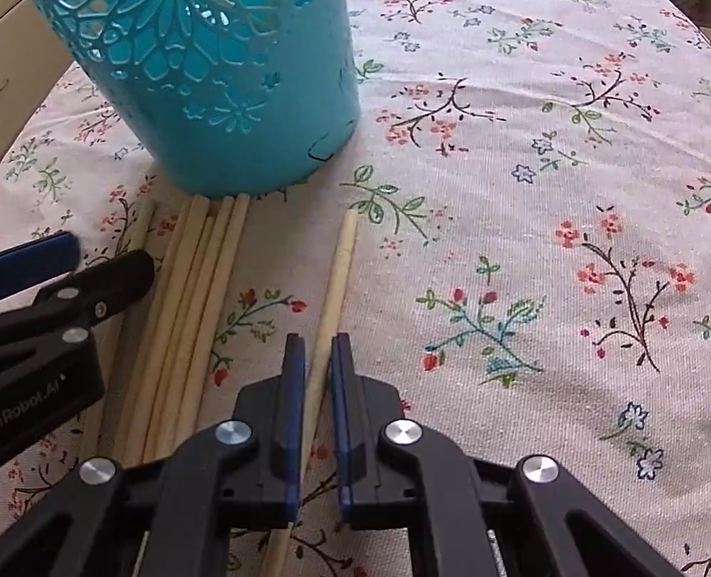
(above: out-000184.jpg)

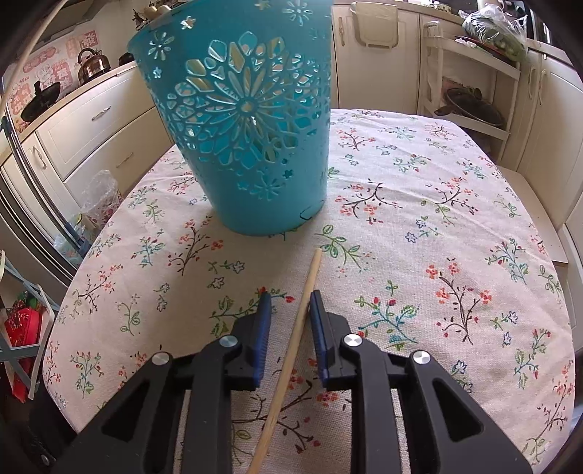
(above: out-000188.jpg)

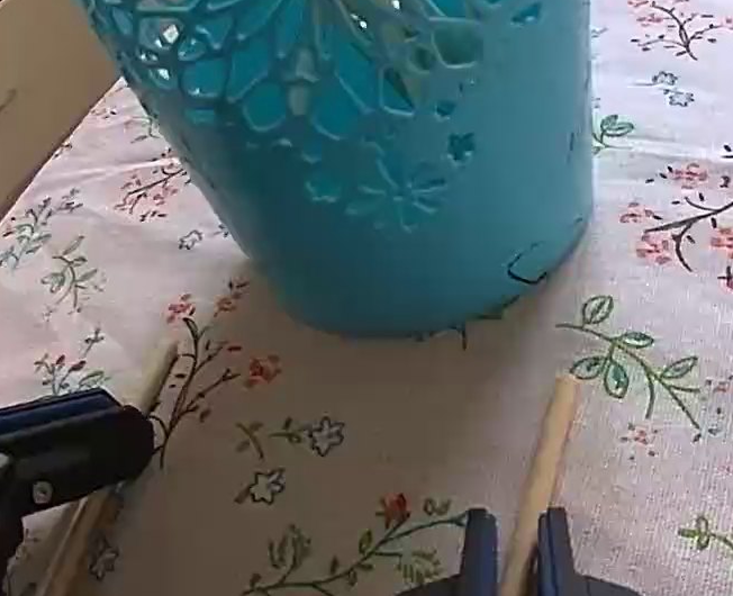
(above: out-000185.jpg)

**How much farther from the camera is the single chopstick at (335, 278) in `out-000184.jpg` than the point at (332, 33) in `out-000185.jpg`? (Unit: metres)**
0.036 meters

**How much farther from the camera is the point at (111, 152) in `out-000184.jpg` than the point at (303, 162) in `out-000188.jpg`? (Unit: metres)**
0.078 meters

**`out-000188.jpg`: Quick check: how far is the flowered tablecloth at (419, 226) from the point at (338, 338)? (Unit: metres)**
Approx. 0.117 meters

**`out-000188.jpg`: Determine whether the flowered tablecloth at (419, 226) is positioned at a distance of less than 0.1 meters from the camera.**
No

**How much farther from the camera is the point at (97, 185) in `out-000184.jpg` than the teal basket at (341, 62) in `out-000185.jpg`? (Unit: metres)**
0.081 meters

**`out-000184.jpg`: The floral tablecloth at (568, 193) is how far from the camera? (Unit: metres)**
Approx. 0.145 meters

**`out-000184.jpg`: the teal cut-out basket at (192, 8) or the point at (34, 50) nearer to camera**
The teal cut-out basket at (192, 8)

